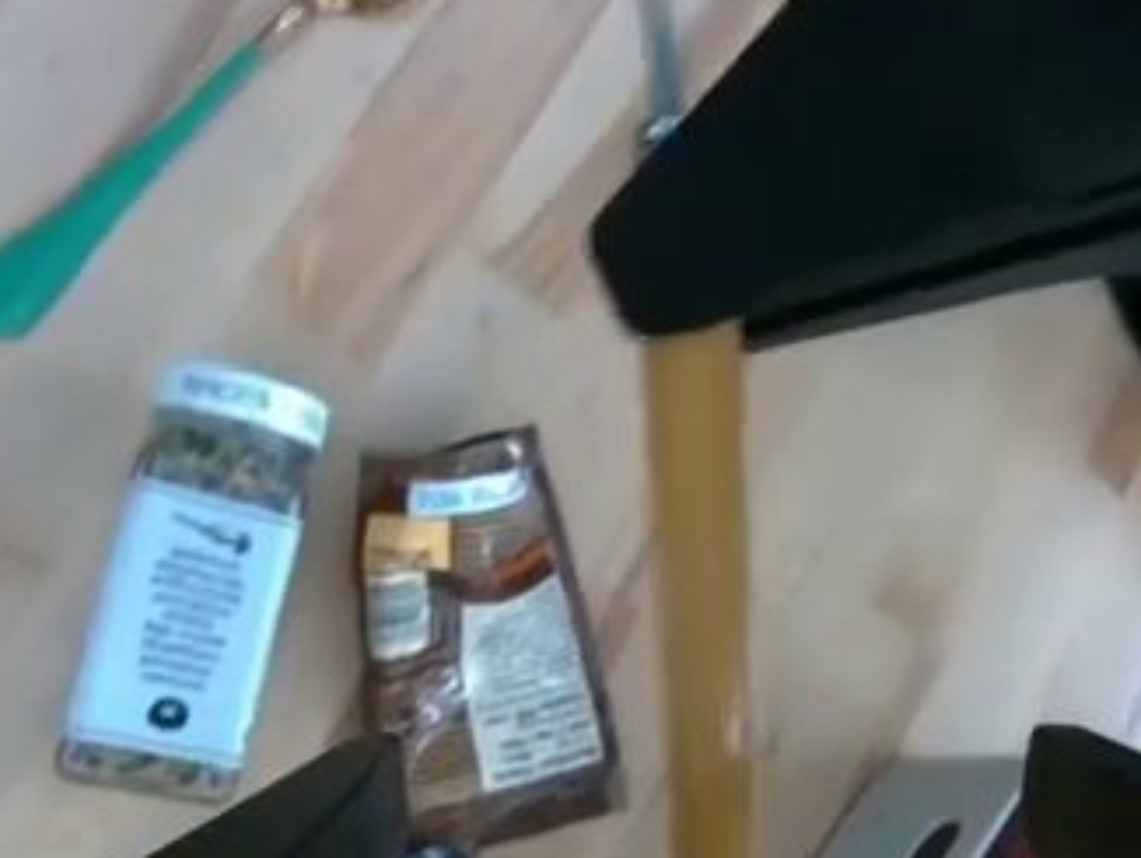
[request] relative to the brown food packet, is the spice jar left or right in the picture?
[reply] Left
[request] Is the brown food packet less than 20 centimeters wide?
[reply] Yes
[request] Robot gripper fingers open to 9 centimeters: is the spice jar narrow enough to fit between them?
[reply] Yes
